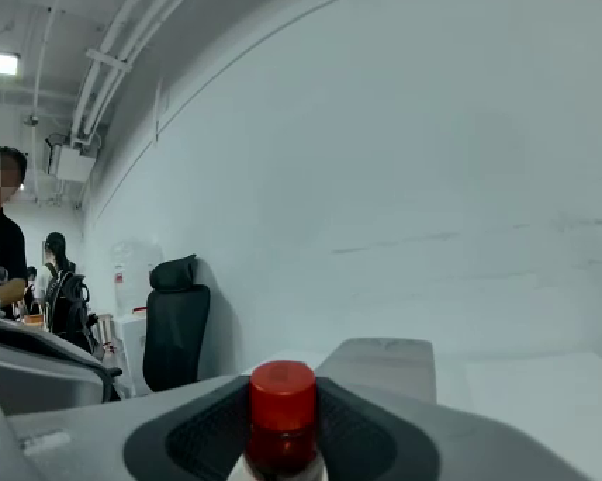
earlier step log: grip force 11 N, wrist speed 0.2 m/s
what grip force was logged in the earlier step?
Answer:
The logged grip force was 11 N.
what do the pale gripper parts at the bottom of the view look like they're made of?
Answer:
Smooth, hard plastic
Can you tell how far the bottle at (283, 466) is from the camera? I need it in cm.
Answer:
7.6 centimetres.
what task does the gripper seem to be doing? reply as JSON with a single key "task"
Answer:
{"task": "gripping or handling a red-capped object"}
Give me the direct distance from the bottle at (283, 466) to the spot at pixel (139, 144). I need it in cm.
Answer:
224.3 centimetres.
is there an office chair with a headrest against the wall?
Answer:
Yes, a dark high-backed chair with a headrest is standing by the wall.
